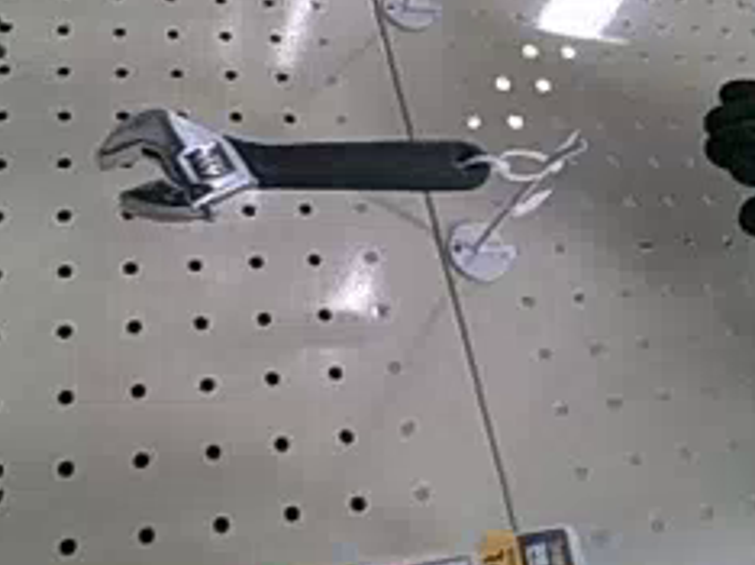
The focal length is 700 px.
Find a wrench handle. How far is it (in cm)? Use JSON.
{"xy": [388, 166], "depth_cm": 26.3}
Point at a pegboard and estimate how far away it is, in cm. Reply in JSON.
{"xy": [753, 434], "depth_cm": 35.5}
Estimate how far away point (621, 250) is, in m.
0.393
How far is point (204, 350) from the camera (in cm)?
30.8
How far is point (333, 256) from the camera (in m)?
0.346
